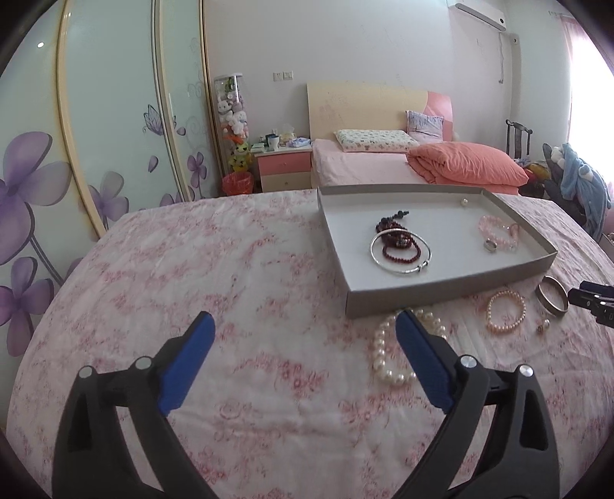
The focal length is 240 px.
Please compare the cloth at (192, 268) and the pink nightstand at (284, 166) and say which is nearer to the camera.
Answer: The cloth, by the look of it.
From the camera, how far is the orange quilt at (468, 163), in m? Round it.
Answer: The orange quilt at (468, 163) sits about 0.96 m away.
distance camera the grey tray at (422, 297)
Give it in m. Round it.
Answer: 0.18 m from the camera.
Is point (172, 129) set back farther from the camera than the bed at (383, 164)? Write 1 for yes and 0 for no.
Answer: 0
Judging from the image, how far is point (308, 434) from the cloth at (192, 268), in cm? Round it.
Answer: Somewhere around 22 cm.
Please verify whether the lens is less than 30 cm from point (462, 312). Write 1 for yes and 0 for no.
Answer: 1
